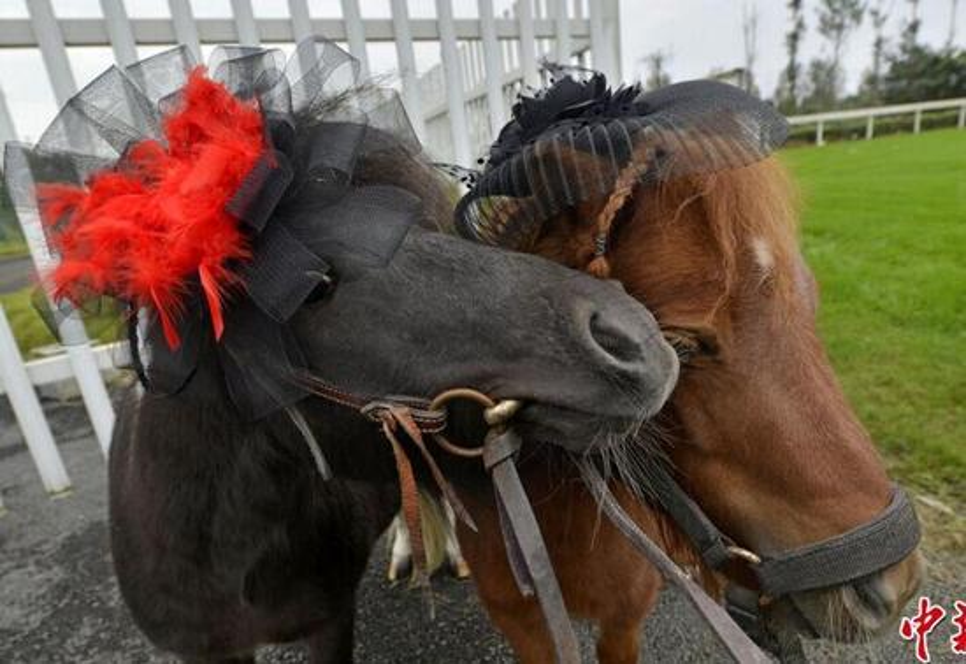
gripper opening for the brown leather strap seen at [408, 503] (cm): 1.5
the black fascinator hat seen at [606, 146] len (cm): 27.8
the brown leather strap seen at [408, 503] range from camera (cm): 64.5
